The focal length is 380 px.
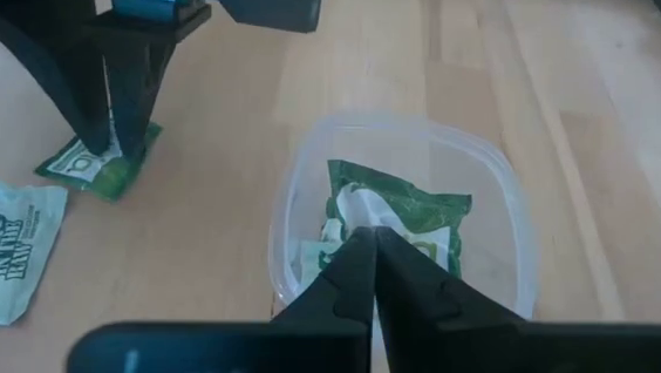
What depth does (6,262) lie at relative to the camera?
15.2 centimetres

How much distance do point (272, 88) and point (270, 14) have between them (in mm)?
105

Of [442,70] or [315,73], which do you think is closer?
[315,73]

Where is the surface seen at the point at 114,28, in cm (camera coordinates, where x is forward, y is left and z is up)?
(13.3, 7.5, 5.5)

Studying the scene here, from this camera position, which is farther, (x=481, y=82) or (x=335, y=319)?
(x=481, y=82)

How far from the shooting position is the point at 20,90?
0.203 meters

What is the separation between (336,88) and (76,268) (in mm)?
167

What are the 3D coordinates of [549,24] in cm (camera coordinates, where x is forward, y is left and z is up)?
(32.7, -18.9, 14.0)

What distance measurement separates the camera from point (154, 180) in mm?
184

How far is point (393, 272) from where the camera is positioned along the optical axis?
0.081m

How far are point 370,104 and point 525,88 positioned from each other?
12.0cm

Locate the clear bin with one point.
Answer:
(493,239)

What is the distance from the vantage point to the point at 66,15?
157 mm

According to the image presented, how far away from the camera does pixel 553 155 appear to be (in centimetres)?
23.5

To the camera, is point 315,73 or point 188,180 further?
point 315,73

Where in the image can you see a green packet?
[359,216]

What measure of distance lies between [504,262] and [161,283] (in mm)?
159

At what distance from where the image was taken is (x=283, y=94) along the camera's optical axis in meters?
0.231

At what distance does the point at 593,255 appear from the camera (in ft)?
0.647
